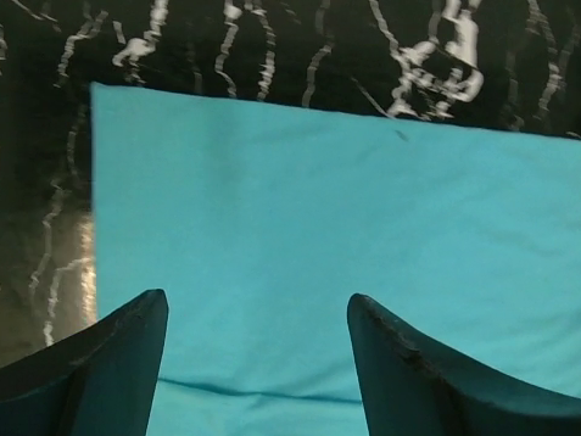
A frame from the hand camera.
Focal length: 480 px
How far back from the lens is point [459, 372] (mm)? Approx. 86 mm.
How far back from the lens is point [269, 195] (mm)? Approx. 288 mm.
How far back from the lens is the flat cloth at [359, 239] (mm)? Approx. 303 mm.
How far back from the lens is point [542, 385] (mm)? Approx. 341 mm.
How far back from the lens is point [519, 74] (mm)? Approx. 308 mm.
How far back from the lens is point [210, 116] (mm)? Approx. 275 mm.
